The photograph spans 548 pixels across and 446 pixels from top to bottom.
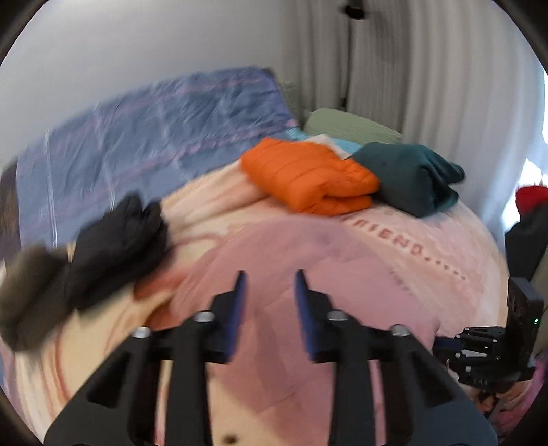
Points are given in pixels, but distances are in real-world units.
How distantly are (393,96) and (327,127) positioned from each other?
410 mm

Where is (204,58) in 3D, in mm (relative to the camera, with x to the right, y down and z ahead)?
(-369, -907, 868)

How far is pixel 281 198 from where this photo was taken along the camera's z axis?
0.46 meters

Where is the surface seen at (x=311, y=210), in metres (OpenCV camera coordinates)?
(0.078, -0.022, 0.401)

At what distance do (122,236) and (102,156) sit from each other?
656 mm

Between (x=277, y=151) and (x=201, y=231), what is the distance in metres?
0.27

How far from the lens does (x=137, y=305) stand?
262 mm

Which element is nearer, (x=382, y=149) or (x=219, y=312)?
(x=219, y=312)

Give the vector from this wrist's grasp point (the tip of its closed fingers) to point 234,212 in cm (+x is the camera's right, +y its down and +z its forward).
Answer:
(-8.7, -5.8, 38.0)

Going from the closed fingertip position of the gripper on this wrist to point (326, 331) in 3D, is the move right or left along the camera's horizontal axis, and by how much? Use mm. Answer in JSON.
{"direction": "right", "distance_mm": 22}

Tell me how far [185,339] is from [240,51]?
4.677 ft

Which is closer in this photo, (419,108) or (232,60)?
(419,108)

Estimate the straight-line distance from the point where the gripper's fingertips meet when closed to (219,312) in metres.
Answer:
0.05

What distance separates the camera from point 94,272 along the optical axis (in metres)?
0.24

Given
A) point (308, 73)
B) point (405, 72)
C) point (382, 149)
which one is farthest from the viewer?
point (308, 73)

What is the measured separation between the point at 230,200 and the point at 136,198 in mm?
241

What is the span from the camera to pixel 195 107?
84.0cm

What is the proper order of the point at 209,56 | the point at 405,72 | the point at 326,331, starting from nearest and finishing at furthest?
the point at 326,331, the point at 405,72, the point at 209,56

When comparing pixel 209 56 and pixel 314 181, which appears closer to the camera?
pixel 314 181

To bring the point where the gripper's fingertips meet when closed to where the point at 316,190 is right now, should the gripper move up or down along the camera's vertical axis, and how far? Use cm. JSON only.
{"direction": "up", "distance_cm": 9.2}

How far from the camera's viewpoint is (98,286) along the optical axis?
0.812ft

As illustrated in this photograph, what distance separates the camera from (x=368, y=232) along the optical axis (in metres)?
0.37

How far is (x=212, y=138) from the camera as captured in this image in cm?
87.6

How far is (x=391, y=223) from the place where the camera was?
0.38 m

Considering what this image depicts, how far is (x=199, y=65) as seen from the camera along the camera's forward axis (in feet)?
2.87

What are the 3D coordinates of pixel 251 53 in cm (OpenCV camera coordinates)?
(-12.1, -107.4, 102.2)

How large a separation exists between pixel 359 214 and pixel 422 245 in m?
0.15
